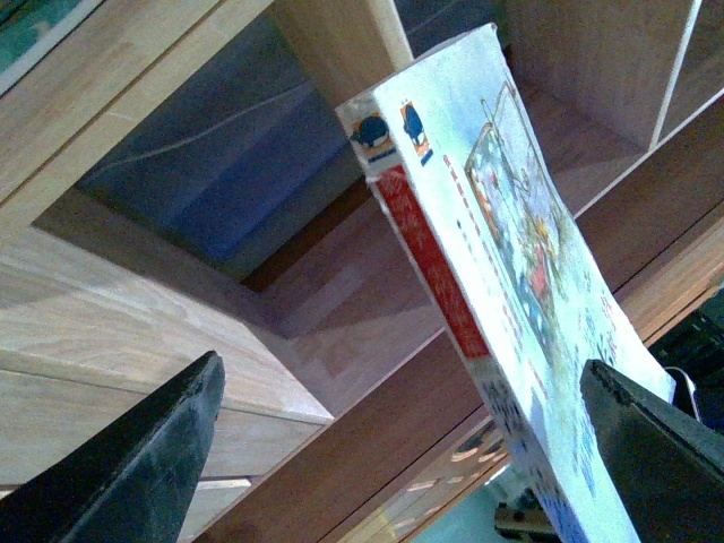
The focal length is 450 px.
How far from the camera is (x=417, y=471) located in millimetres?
777

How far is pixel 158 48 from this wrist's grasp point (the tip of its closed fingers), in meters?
0.208

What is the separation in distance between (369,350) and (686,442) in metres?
0.664

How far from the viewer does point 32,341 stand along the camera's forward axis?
316mm

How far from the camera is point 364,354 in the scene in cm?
73.0

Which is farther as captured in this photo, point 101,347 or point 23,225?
point 101,347

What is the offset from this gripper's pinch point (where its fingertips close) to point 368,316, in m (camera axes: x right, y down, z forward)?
(0.002, 0.043, 0.657)

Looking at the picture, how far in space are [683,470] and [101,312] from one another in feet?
1.450

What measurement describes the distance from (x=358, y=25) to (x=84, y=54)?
17.4cm

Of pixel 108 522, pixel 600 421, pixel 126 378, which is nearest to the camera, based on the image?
pixel 108 522

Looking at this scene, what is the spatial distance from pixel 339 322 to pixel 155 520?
0.700 meters

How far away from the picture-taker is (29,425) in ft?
1.161

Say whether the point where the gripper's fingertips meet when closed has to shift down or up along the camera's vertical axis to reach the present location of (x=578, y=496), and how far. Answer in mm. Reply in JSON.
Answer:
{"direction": "down", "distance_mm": 33}

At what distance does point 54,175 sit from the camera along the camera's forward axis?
0.765 ft

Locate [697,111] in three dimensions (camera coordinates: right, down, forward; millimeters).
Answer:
(495, -245, 659)

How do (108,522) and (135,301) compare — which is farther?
(135,301)

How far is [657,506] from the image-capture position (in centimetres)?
7.9

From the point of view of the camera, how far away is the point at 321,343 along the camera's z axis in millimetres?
769

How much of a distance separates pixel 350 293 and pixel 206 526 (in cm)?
46.5

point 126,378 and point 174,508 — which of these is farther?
point 126,378

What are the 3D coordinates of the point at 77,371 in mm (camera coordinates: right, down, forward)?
(-214, 71, 338)

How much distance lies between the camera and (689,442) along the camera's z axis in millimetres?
73

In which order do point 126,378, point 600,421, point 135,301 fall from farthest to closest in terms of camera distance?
1. point 135,301
2. point 126,378
3. point 600,421

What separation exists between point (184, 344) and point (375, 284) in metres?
0.367

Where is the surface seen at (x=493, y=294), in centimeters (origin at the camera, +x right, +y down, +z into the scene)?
(3.2, 0.4, 11.1)

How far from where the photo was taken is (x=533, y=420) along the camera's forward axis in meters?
0.105

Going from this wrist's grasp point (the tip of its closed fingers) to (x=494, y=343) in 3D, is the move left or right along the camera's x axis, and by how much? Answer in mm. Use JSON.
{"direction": "right", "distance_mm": 21}
